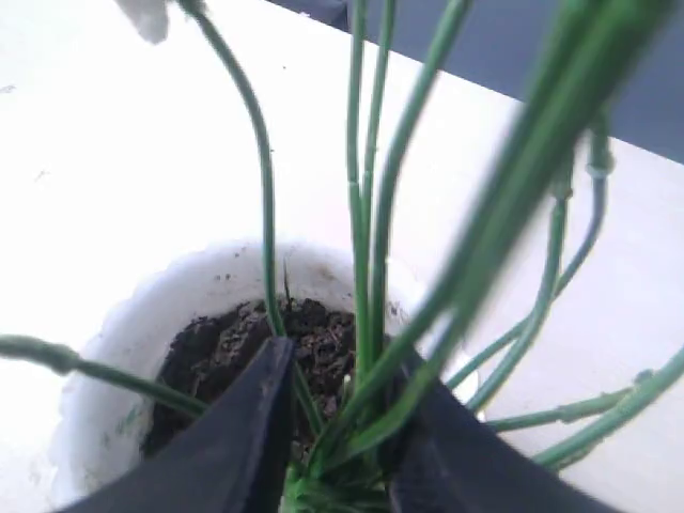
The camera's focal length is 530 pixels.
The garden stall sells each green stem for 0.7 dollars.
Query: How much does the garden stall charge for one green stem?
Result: 0.7 dollars
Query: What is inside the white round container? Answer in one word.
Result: Soil
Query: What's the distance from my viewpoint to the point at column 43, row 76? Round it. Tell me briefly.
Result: Roughly 0.40 m from the viewpoint.
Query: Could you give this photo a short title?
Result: Green Stems Over a White Pot
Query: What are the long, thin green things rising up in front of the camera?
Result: Artificial-looking plant stems
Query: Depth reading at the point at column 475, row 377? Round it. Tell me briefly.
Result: Roughly 0.16 m from the viewpoint.
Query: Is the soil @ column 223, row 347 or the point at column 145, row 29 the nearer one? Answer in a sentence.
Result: That would be the soil @ column 223, row 347.
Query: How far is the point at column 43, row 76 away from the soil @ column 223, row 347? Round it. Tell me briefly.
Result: Roughly 0.32 m.
